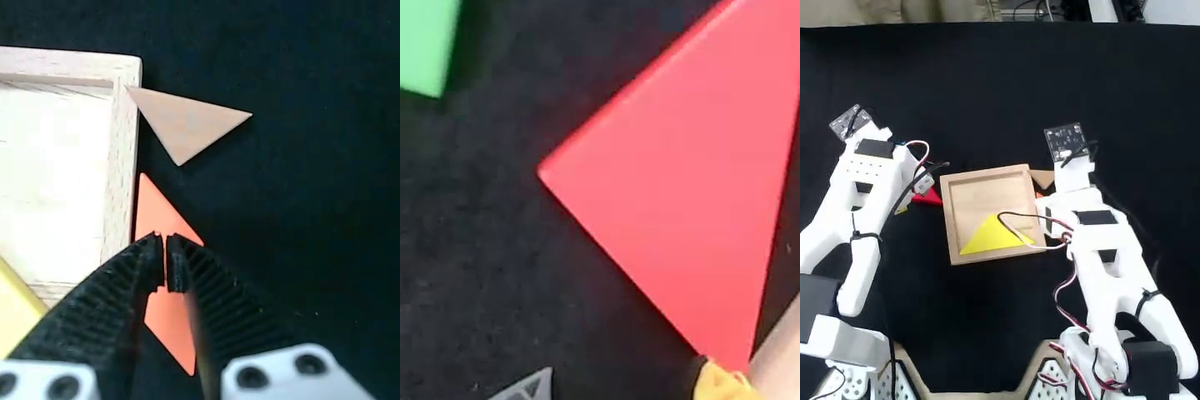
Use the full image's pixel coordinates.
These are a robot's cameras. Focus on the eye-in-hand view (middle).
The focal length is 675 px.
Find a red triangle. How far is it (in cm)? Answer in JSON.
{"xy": [710, 191], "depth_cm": 14.9}
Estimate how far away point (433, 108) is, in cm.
14.3
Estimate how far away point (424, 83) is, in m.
0.13
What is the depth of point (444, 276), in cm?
15.5
